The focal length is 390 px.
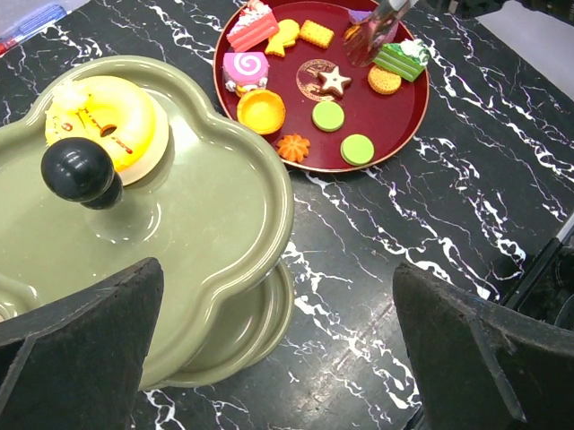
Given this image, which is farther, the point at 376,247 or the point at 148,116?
the point at 376,247

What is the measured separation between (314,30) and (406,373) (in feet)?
1.59

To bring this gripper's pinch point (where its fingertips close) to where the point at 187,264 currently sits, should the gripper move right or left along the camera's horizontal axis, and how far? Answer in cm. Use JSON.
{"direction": "left", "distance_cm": 5.5}

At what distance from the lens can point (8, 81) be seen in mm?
506

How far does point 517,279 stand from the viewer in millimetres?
513

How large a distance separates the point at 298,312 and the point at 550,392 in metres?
0.42

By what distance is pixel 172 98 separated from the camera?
25.2 centimetres

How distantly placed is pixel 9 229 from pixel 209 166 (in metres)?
0.12

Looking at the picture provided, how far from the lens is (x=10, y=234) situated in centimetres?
22.0

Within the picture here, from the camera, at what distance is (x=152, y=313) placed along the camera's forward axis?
137 millimetres

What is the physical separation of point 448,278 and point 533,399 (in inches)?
18.52

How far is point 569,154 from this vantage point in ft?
1.90

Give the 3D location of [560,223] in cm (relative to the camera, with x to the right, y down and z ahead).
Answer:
(38.4, 1.2, 54.4)

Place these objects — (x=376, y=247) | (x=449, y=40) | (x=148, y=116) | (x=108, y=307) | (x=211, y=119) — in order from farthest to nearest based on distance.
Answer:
(x=449, y=40) → (x=376, y=247) → (x=211, y=119) → (x=148, y=116) → (x=108, y=307)

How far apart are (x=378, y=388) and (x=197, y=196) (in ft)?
1.13

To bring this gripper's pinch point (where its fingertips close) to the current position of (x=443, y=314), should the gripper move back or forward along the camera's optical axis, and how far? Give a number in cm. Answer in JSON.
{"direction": "back", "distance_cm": 4.7}

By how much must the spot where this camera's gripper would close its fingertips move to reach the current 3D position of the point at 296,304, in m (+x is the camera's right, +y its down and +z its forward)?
(0.015, 0.090, 0.323)

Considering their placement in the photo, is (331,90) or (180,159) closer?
(180,159)

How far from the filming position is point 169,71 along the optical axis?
25.0cm

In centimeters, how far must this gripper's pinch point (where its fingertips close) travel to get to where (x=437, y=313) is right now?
6.3

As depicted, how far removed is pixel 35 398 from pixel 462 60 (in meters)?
0.68

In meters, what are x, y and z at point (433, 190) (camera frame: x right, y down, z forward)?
(0.202, -0.034, 0.536)

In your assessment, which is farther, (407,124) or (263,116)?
(407,124)

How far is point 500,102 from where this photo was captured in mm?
589

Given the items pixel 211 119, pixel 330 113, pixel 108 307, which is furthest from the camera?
pixel 330 113

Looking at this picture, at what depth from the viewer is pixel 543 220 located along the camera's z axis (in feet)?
1.78

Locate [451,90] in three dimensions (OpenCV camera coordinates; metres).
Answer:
(0.248, -0.188, 0.585)
